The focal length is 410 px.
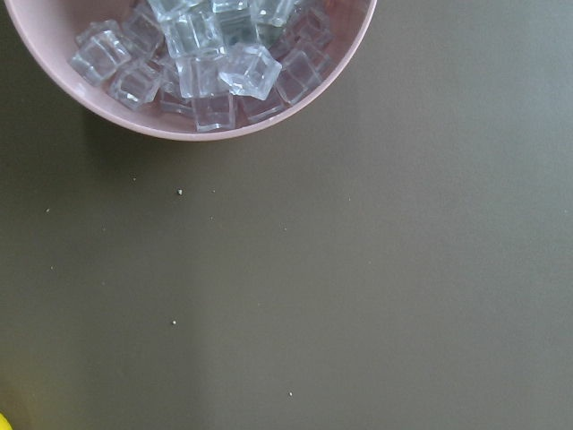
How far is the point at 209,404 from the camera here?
319 millimetres

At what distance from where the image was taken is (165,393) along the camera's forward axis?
0.317 m

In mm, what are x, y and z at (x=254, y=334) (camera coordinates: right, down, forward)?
(-25, 93, 318)

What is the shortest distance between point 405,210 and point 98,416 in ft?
0.928

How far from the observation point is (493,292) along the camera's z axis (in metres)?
0.324

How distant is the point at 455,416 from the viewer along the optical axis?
327mm

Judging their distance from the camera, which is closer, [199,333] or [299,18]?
[299,18]

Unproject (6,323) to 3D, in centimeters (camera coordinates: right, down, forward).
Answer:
(-21.1, 8.3, 30.9)

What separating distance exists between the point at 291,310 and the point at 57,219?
0.616 feet

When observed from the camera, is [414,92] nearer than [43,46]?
No

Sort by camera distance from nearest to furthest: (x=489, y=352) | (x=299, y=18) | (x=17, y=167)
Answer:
(x=299, y=18)
(x=17, y=167)
(x=489, y=352)

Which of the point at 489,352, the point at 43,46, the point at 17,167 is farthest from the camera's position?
the point at 489,352

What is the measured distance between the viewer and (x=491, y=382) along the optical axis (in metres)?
0.327

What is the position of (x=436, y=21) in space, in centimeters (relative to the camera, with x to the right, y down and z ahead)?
(11.3, -14.6, 31.3)

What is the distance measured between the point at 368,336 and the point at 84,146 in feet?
0.847

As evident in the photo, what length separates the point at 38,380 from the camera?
1.024 ft

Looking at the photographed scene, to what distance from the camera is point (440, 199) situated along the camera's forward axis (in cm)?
31.9

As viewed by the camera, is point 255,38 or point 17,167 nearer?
point 255,38

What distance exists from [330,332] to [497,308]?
0.132 meters

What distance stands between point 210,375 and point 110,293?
9.9 centimetres

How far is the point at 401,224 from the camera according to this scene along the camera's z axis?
1.044 feet

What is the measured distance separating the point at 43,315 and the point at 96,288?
1.76 inches

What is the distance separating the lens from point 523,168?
1.051ft
